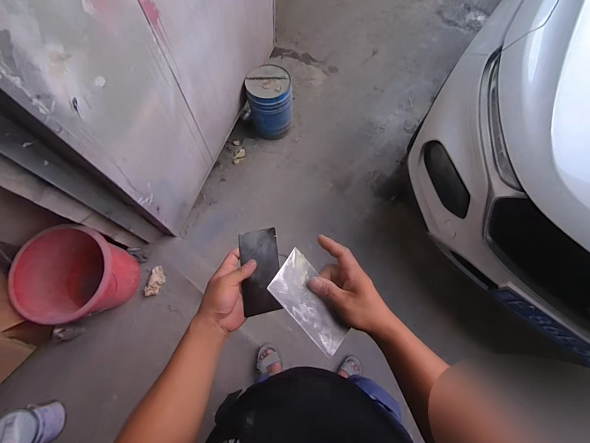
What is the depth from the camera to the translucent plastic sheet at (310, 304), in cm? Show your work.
Edge pixels: (280, 266), (344, 339)
Actual size across the view ≈ 13.4 cm
Apparent size = √((344 - 280)² + (339 - 266)²) = 97 px
Focal length ≈ 290 px
Distance from the camera = focal length × actual size / apparent size = 290 × 13.4 / 97 = 40.1 cm
